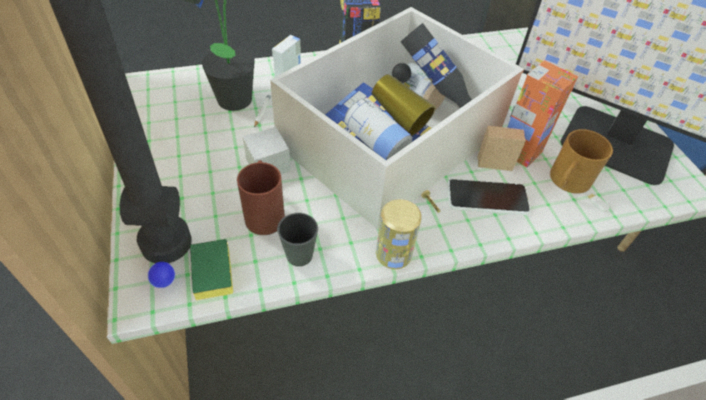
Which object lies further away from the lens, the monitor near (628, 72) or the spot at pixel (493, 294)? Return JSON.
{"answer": "spot at pixel (493, 294)"}
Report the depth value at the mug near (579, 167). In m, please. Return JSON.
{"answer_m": 0.977}
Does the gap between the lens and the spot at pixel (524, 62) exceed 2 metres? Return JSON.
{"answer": false}
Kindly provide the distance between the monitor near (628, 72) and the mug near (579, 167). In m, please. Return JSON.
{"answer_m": 0.225}
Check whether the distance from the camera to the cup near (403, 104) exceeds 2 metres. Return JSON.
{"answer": false}
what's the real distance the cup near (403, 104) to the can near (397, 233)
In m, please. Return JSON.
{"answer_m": 0.253}
